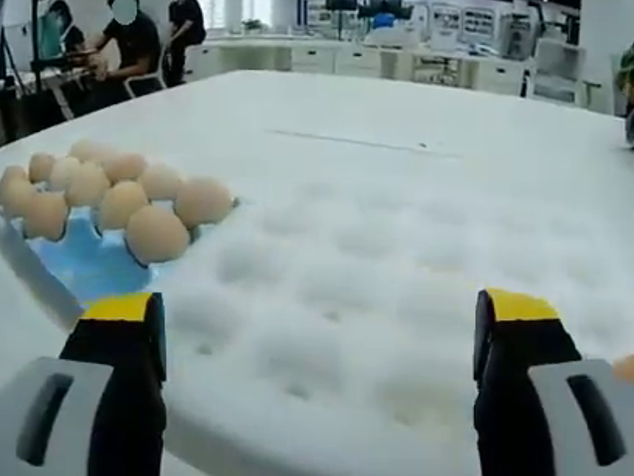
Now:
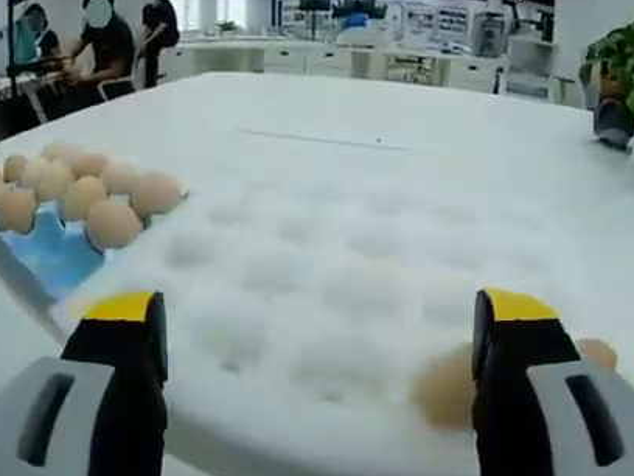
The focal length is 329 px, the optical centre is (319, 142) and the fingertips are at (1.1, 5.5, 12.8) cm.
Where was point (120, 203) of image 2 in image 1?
[163, 210]
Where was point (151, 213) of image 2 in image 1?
[199, 223]
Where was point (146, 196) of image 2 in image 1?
[192, 203]
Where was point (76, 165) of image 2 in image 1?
[111, 168]
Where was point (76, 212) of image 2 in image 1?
[115, 220]
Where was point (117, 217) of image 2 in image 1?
[161, 226]
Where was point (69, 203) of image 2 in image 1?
[106, 210]
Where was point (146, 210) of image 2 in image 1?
[193, 219]
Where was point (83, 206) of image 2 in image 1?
[122, 213]
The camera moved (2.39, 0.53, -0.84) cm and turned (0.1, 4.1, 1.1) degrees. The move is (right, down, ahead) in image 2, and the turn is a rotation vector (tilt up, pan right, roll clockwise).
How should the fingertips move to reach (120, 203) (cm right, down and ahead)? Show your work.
Same point in image 1: (163, 210)
Lens distortion: too large to triangulate
Depth ~ 19.3 cm
Right of the camera ~ -13.6 cm
Down from the camera ~ 4.1 cm
From the fingertips = (right, down, depth) - fingertips = (-13.6, 4.1, 19.3) - (1.1, 5.5, 12.8) = (-14.7, -1.4, 6.5) cm
Would closing now pinch that exact spot? no
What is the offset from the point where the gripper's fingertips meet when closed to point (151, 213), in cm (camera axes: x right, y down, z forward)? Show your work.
Same point in image 1: (199, 223)
Lens distortion: too large to triangulate
Depth ~ 21.3 cm
Right of the camera ~ -12.2 cm
Down from the camera ~ 5.2 cm
From the fingertips = (right, down, depth) - fingertips = (-12.2, 5.2, 21.3) - (1.1, 5.5, 12.8) = (-13.3, -0.3, 8.5) cm
Would closing now pinch that exact spot? no
